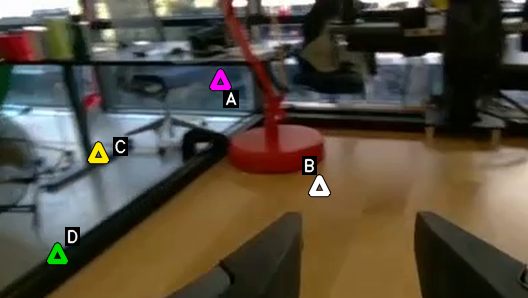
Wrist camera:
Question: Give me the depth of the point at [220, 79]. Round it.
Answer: 3.5 meters

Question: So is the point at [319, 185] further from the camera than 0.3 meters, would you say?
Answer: yes

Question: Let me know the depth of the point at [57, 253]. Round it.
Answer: 0.5 meters

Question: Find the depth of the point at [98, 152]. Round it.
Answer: 3.2 meters

